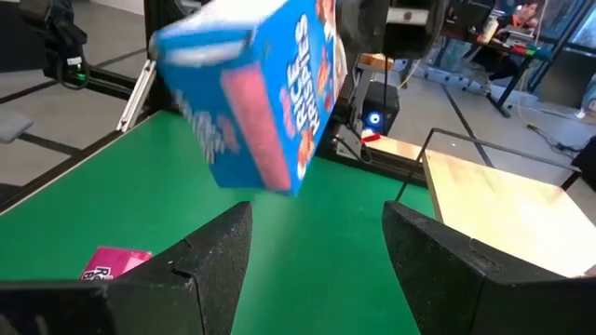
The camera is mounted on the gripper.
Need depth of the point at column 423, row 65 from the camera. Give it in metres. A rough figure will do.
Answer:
Around 4.06 metres
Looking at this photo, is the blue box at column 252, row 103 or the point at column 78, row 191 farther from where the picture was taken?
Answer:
The point at column 78, row 191
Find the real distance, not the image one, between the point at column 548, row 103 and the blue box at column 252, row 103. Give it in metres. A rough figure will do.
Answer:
Around 5.23 metres
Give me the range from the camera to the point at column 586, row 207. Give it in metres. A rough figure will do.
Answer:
Around 2.29 metres
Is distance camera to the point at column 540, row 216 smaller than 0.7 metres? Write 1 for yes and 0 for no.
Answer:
1
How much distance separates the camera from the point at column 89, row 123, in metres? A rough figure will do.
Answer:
Around 1.94 metres
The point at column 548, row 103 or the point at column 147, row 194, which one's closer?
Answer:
The point at column 147, row 194
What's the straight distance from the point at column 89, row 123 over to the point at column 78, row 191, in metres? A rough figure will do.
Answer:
Around 1.86 metres
